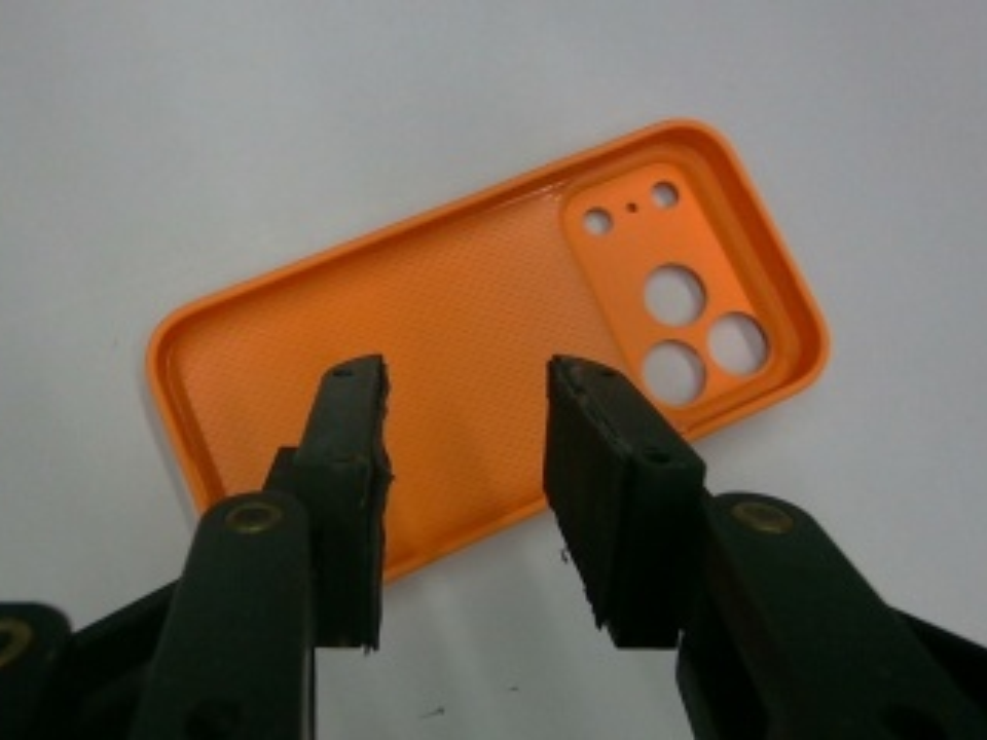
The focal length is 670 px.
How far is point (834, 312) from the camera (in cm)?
18.3
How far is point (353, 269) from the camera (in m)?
0.170
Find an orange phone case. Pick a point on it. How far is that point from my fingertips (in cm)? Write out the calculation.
Where the fingertips would meet: pixel (461, 420), depth ≈ 11.2 cm
Orange phone case: pixel (498, 285), depth ≈ 17.2 cm
Forward = object depth − fingertip depth = 17.2 − 11.2 = 6.0 cm
Right of the fingertips ≈ 1.4 cm
Down from the fingertips ≈ -3.0 cm
Straight-line distance = √(forward² + right² + down²) = √(6.0² + 1.4² + (-3.0)²) = 6.9 cm
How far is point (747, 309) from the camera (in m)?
0.176
